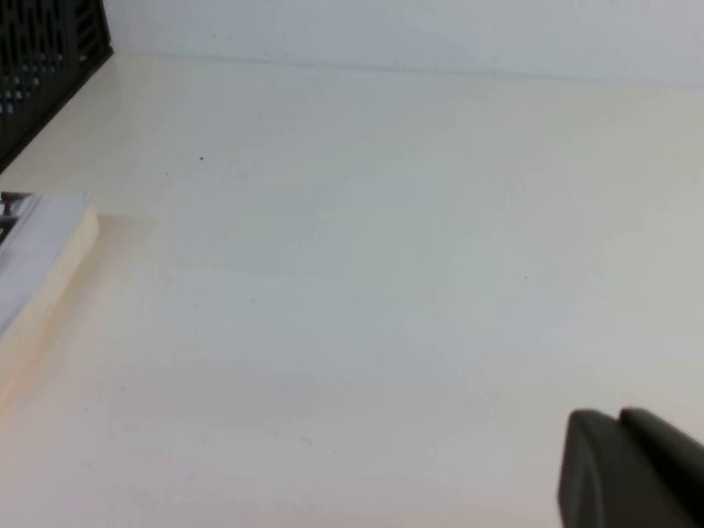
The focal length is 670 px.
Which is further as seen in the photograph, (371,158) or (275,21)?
(275,21)

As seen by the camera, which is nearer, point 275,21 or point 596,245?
point 596,245

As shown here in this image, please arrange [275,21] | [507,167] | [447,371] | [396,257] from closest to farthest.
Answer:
1. [447,371]
2. [396,257]
3. [507,167]
4. [275,21]

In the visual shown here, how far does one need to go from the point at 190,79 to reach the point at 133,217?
181mm

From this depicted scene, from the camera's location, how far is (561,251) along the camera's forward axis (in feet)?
1.20

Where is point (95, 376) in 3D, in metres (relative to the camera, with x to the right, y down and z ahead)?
(-0.108, 0.042, 0.286)

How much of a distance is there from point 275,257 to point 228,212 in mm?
49

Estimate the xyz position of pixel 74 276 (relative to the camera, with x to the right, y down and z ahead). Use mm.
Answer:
(-136, -1, 333)

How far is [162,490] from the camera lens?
0.811 ft

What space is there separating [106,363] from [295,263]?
4.18 inches

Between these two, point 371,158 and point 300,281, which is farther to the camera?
point 371,158

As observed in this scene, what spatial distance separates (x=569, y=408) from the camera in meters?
0.28

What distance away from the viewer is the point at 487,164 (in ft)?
1.42

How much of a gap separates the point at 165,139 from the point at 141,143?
16 mm

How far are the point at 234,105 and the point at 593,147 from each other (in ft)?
0.82

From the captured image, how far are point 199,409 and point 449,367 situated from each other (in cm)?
11.0

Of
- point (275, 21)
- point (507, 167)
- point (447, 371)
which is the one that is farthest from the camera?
point (275, 21)

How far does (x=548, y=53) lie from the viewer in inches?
20.61

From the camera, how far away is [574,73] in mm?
531

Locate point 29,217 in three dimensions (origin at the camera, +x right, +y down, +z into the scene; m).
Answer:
(-0.173, -0.033, 0.365)

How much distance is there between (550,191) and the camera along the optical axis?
0.41 meters

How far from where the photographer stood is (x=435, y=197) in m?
0.40

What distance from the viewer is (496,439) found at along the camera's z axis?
27.1cm
